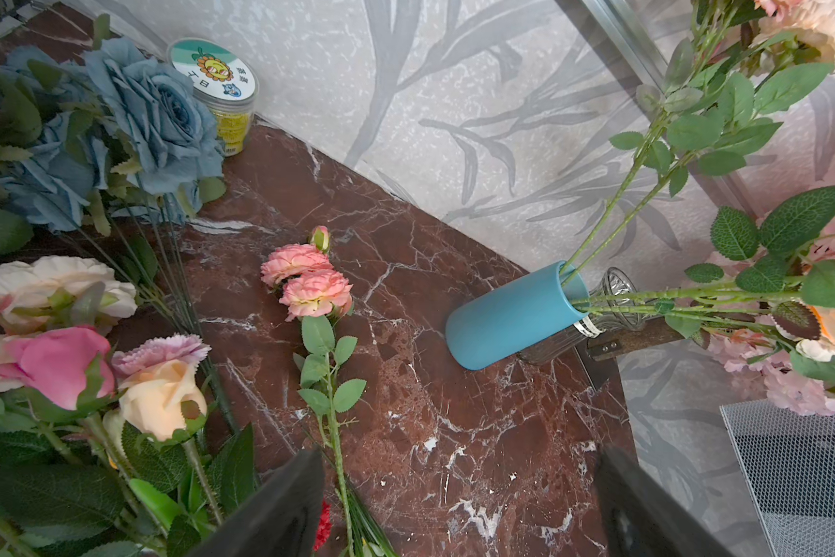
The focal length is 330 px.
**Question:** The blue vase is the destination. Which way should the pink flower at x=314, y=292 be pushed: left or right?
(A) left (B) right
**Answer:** (B)

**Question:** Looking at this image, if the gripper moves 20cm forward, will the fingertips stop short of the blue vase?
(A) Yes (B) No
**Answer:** (A)

